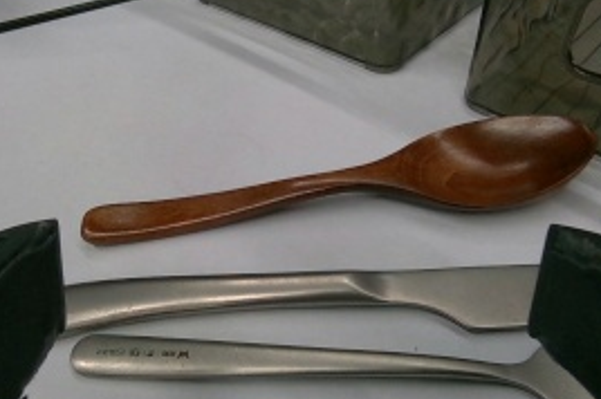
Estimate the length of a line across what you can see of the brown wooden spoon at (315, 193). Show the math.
True span ~ 18.0 cm
Edge pixels: (81, 232), (595, 147)
Apparent span = sqrt((595 - 81)**2 + (232 - 147)**2) = 521 px
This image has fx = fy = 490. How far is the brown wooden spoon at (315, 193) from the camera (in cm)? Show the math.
Distance = focal length * true span / apparent span = 490 * 18.0 / 521 = 16.9 cm
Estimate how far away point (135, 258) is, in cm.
17.6
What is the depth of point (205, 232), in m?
0.179
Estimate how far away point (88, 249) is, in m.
0.181
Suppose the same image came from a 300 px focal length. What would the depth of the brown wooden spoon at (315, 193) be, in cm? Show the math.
Distance = focal length * true span / apparent span = 300 * 18.0 / 521 = 10.4 cm
